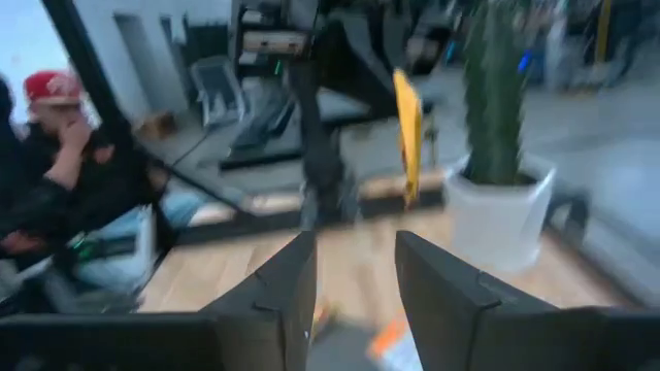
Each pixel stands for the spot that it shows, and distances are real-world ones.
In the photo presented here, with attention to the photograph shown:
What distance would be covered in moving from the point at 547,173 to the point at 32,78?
5.851 ft

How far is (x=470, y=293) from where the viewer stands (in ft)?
0.215

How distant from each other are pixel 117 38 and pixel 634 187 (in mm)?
5492

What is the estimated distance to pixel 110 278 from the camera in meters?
0.751

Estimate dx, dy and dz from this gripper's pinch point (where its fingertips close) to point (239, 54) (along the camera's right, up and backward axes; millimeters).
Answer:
(-70, 109, -116)

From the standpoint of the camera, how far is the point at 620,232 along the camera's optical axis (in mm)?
1715

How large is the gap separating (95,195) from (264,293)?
0.881 meters

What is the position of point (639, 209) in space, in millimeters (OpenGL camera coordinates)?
(1758, -125, -1861)

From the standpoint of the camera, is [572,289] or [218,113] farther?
[218,113]

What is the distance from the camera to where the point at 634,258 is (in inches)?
60.76

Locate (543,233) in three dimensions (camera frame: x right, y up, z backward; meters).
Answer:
(0.366, -0.078, -0.559)

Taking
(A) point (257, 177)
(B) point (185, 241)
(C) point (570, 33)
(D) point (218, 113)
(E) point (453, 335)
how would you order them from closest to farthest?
(E) point (453, 335), (B) point (185, 241), (A) point (257, 177), (D) point (218, 113), (C) point (570, 33)

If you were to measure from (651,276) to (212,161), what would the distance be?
187.0 cm

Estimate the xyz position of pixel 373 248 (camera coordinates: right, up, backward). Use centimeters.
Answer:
(8.4, -11.1, -60.5)

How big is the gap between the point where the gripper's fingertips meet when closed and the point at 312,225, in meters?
0.578

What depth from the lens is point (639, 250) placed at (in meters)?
1.584

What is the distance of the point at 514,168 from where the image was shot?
456 mm

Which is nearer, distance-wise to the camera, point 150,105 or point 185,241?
point 185,241

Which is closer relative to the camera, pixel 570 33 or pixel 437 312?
pixel 437 312

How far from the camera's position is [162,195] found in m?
0.689

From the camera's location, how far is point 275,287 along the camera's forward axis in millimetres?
67

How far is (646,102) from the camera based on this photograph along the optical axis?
10.822 feet

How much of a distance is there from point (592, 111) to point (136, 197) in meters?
4.128

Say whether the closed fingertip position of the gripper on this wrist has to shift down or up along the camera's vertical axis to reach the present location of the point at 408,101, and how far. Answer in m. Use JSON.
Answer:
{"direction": "up", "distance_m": 0.071}

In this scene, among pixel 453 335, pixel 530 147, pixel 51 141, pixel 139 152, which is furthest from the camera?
pixel 530 147

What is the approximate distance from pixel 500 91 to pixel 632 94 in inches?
177.50

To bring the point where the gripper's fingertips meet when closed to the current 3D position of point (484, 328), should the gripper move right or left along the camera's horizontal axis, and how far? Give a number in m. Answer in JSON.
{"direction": "right", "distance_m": 0.017}
